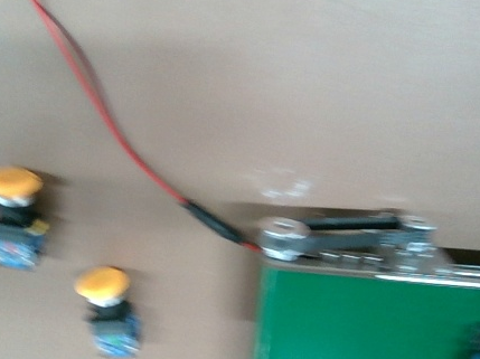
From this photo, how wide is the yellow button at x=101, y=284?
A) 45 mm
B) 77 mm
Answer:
A) 45 mm
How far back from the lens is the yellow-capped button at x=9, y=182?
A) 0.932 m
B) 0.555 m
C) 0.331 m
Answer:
C) 0.331 m
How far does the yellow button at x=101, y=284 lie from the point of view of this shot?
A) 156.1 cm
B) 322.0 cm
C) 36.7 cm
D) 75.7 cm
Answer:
C) 36.7 cm
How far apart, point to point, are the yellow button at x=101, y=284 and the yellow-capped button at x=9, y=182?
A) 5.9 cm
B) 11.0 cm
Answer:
B) 11.0 cm
